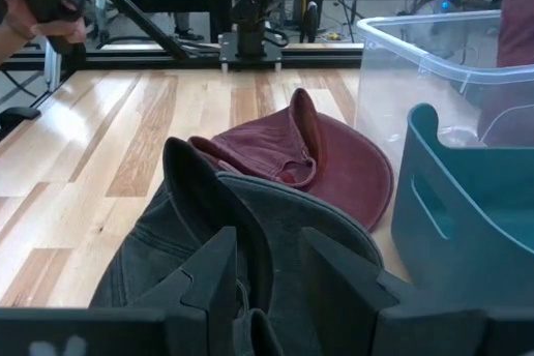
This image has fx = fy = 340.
Toward the teal bin at x=479, y=224, the maroon hat at x=293, y=148 must move in the image in this vertical direction: down.
The horizontal direction the maroon hat at x=293, y=148 must move in the image to reach the teal bin at x=479, y=224 is right.
Carrying the dark cloth at x=268, y=210 to the teal bin at x=479, y=224 means a horizontal move to the right in the frame.
The vertical direction in the picture that takes the maroon hat at x=293, y=148 to the dark cloth at x=268, y=210 is down.
the dark cloth at x=268, y=210 is the destination; in depth from the camera, the maroon hat at x=293, y=148 goes closer
the maroon hat at x=293, y=148 is the destination; in depth from the camera, the teal bin at x=479, y=224 goes farther
